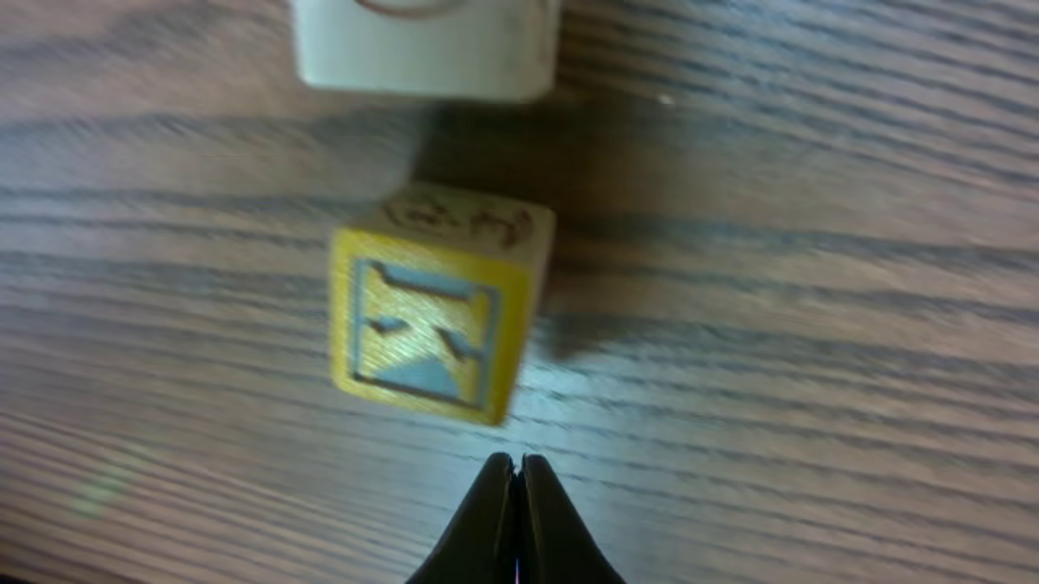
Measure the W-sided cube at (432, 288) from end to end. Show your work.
Physical size ~ 4.0 cm
Edges: (409, 406), (453, 190)
Size in pixels = sqrt((453 - 409)**2 + (406 - 190)**2) = 220 px
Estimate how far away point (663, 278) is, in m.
0.103
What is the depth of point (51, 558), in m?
0.182
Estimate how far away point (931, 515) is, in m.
0.114
